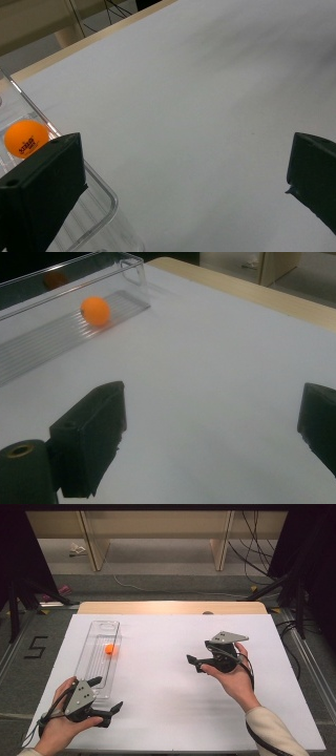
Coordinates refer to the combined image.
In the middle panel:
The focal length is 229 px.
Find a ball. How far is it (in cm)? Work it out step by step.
Position in the image: (96, 310)
Edges: (81, 312), (109, 312)
Span in the image = 109 − 81 = 28 px
Physical span ≈ 3.8 cm
Distance from the camera = focal length × physical span ÷ span in the image = 229 × 3.8 ÷ 28 = 31.1 cm
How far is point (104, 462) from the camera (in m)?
0.07
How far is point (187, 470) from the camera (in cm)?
19.4
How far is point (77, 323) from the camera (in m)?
0.35
